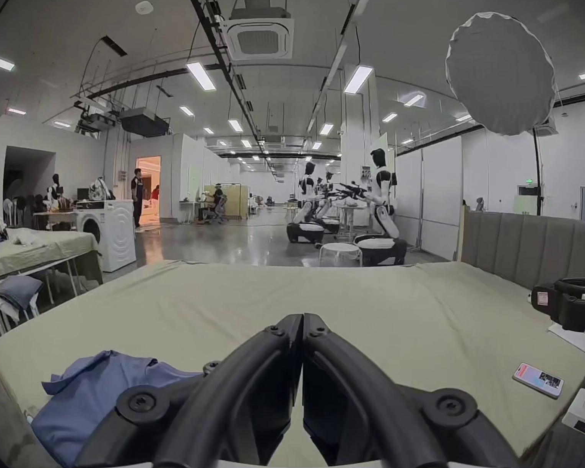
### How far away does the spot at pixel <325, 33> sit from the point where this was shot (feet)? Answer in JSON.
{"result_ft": 13}

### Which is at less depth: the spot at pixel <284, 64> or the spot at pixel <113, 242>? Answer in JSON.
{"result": "spot at pixel <113, 242>"}

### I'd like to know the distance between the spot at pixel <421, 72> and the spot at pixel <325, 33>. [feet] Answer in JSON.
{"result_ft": 12}

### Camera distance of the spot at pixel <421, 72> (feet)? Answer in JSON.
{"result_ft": 16}

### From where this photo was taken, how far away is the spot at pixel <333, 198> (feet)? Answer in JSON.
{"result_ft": 17}

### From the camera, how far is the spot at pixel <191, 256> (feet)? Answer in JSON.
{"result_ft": 10}

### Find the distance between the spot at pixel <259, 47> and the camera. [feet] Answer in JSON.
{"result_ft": 8}

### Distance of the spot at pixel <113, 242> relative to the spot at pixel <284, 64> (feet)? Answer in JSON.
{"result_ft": 22}

